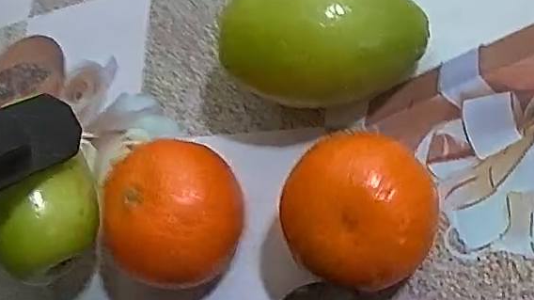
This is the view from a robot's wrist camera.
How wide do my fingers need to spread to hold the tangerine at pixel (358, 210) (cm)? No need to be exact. Approximately 4 centimeters.
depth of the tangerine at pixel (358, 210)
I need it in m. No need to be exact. 0.12 meters.
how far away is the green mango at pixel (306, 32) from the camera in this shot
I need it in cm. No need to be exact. Roughly 14 centimeters from the viewpoint.
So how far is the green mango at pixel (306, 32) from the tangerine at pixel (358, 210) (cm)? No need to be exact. That's roughly 5 centimeters.
